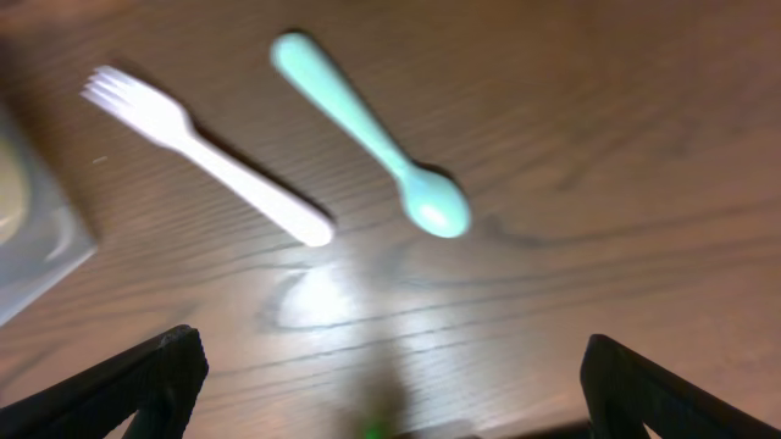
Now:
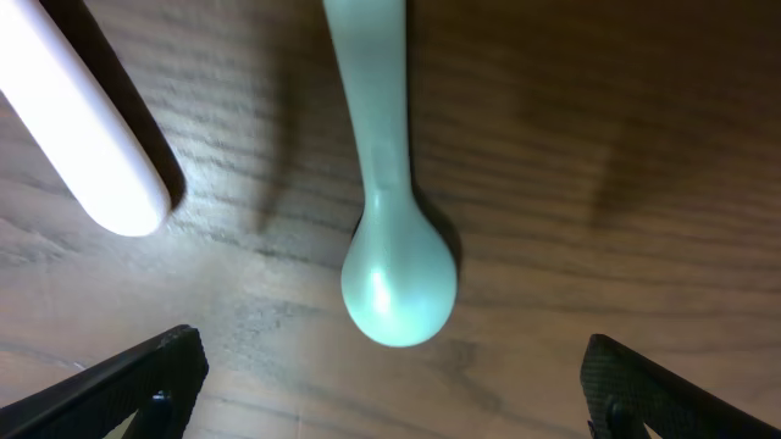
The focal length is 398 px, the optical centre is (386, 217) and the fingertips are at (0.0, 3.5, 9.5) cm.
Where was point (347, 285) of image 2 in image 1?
[414, 217]
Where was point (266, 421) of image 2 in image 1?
[430, 314]
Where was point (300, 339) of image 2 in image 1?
[416, 258]
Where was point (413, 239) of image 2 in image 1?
[425, 182]
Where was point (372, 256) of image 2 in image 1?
[415, 199]
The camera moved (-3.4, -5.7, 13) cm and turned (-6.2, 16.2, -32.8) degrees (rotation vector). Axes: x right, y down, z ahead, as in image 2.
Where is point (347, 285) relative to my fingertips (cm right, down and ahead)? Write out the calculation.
Same point in image 1: (414, 217)
Lens distortion: small
Corrected for the turn = (414, 217) rotated by (6.2, -16.2, 32.8) degrees = (314, 159)
Parallax in y = 159 - 285 = -126 px
Pixels from centre = 159 - 217 = -58 px
Depth = (focal length · move down - pixels from centre · move ahead) / parallax = (398 · (-5.7) - (-58) · 13) / (-126) = (-2268.6 - (-754)) / (-126) = -1514.6 / (-126) = 12.0 cm
Right of the camera = (x - centre x) · depth / focal length = (347 - 386) · 12.0 / 398 = -1.2 cm
Down from the camera = (y - centre y) · depth / focal length = (285 - 217) · 12.0 / 398 = 2.1 cm
Offset = (right, down, depth) - fingertips = (-1.2, 2.1, 12.0) - (0.0, 3.5, 9.5) = (-1.2, -1.4, 2.5) cm
Between the fingers? no
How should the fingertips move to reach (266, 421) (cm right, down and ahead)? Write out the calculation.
Same point in image 1: (430, 314)
Lens distortion: small
Corrected for the turn = (430, 314) rotated by (6.2, -16.2, 32.8) degrees = (275, 250)
Parallax in y = 250 - 421 = -171 px
Pixels from centre = 250 - 217 = 33 px
Depth = (focal length · move down - pixels from centre · move ahead) / parallax = (398 · (-5.7) - 33 · 13) / (-171) = (-2268.6 - 429) / (-171) = -2697.6 / (-171) = 15.8 cm
Right of the camera = (x - centre x) · depth / focal length = (266 - 386) · 15.8 / 398 = -4.8 cm
Down from the camera = (y - centre y) · depth / focal length = (421 - 217) · 15.8 / 398 = 8.1 cm
Offset = (right, down, depth) - fingertips = (-4.8, 8.1, 15.8) - (0.0, 3.5, 9.5) = (-4.8, 4.6, 6.3) cm
Between the fingers? no
